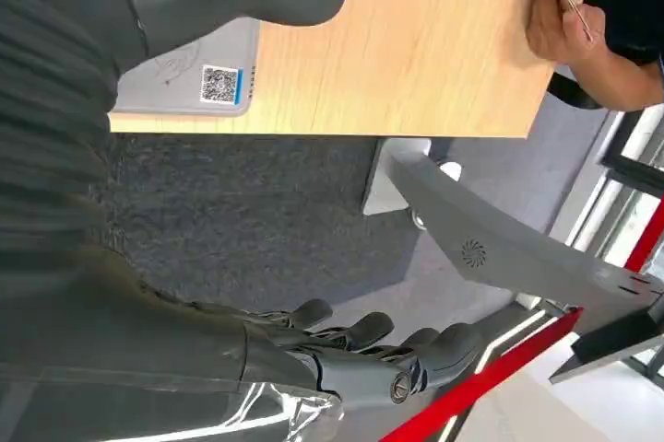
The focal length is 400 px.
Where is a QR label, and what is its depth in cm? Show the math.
Pixel: (220, 85)
Opposite edges: (202, 83), (240, 87)
Apparent size = √((240 - 202)² + (87 - 83)²) = 38 px
Actual size ≈ 2.2 cm
Depth = focal length · actual size / apparent size = 400 · 2.2 / 38 = 23.2 cm
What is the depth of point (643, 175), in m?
3.10
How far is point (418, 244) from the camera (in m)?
2.07
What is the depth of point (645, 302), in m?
0.96
